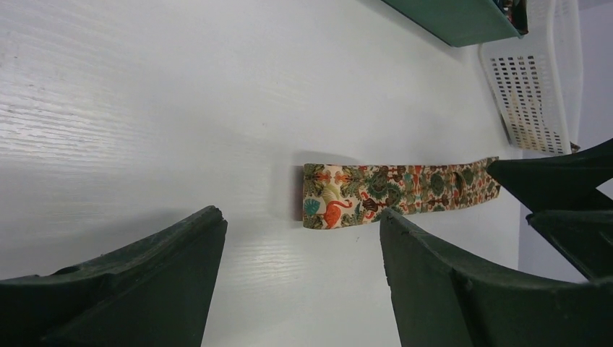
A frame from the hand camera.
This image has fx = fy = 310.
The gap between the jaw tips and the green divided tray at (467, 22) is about 33.6 centimetres.
